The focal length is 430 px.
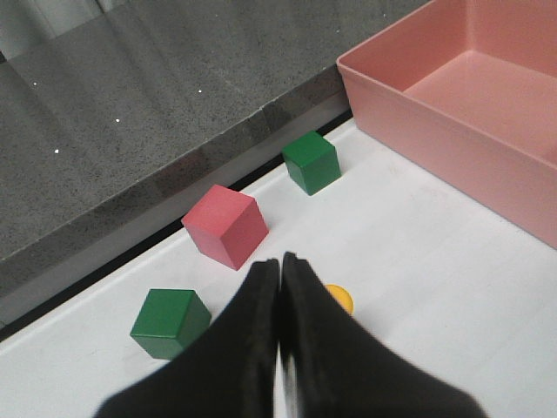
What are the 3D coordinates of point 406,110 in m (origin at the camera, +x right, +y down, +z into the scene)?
(0.134, -0.084, 0.453)

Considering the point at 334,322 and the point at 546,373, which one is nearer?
the point at 334,322

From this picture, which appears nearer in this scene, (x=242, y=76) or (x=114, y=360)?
(x=114, y=360)

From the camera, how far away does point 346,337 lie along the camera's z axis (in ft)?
0.255

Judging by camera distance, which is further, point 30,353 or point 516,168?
point 30,353

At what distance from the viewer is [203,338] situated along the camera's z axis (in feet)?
0.255

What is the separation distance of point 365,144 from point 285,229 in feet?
0.532

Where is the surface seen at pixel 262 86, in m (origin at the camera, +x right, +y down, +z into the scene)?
(-0.021, -0.131, 0.542)

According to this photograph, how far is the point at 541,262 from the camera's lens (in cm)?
38.5

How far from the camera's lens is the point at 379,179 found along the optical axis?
509 mm

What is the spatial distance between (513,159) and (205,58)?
45.6 centimetres

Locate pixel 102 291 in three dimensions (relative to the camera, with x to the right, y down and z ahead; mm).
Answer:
(-205, 118, 498)

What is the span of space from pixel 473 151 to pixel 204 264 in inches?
11.99

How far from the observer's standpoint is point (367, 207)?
484mm

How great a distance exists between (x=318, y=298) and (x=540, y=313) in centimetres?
34.2

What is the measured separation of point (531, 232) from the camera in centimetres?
40.0

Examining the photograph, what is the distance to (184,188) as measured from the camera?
0.504 metres

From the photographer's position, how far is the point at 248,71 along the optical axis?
0.582m

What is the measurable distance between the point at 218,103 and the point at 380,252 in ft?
0.892

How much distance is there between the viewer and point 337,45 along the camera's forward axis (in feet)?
1.857

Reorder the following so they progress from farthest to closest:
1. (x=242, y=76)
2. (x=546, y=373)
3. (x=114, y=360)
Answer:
(x=242, y=76) → (x=114, y=360) → (x=546, y=373)

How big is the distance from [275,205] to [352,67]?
197 mm

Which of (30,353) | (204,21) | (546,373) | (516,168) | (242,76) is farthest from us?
(204,21)
